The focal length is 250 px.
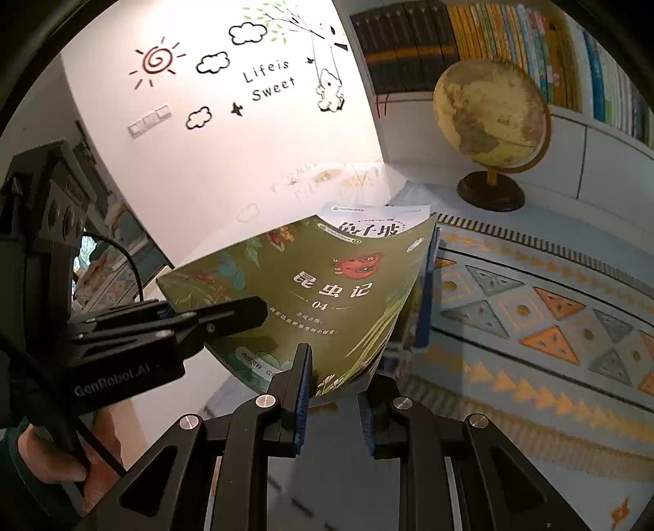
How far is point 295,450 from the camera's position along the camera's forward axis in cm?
6.5

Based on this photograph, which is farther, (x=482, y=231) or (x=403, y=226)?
(x=482, y=231)

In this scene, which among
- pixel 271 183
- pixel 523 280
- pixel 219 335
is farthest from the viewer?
pixel 271 183

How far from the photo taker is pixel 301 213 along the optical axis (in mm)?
519

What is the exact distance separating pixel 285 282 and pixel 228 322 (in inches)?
2.66

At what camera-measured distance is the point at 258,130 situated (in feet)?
4.403

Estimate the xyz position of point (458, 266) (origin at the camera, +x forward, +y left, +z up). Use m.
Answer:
(0.297, -0.166, 0.029)

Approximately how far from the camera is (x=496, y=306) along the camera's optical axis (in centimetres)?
24.1

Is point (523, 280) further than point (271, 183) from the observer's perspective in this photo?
No

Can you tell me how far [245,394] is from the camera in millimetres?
263

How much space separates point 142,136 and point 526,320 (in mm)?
1567

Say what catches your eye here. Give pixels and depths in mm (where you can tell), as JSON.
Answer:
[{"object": "green paperback", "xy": [327, 286]}, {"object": "white wall", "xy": [245, 143], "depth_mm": 1311}, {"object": "patterned mat", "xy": [531, 310], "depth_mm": 220}]

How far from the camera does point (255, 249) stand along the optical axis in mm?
197

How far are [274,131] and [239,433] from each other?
178.7 centimetres

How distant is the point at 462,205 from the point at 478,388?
1.044ft

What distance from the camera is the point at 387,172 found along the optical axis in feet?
1.788

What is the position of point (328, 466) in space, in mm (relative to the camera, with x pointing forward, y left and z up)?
(188, 1, -161)

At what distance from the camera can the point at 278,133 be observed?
145.9 centimetres
